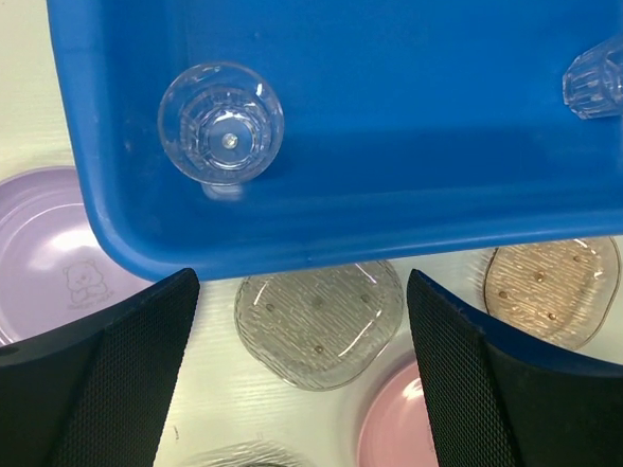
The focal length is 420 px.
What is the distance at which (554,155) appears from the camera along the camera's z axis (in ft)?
1.35

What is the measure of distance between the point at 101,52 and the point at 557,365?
0.25 m

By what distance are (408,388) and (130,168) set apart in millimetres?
324

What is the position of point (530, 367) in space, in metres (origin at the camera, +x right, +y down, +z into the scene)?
(0.034, 0.021, 0.063)

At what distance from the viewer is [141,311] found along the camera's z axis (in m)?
0.10

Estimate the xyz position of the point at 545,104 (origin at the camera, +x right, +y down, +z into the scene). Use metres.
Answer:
(0.232, -0.128, 0.405)

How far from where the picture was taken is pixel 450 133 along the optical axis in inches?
15.52

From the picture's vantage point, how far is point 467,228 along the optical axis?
10.10 inches

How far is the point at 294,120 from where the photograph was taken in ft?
1.22

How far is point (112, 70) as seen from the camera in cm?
22.6

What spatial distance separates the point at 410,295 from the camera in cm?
14.1

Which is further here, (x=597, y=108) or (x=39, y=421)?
(x=597, y=108)

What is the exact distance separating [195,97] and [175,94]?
30 millimetres

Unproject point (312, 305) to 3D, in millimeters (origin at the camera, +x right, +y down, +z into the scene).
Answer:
(1, 67, 390)

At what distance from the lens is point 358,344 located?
15.70 inches

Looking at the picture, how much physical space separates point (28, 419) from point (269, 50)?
0.36 m

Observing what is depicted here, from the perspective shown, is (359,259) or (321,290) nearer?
(359,259)

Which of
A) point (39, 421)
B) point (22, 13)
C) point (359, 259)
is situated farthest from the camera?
point (22, 13)

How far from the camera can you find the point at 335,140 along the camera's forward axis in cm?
37.9

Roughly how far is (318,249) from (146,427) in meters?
0.15

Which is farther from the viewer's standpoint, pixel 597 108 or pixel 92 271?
pixel 597 108

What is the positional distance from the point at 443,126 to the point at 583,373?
14.44 inches

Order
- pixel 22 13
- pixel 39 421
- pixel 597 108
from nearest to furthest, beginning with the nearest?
pixel 39 421 < pixel 22 13 < pixel 597 108
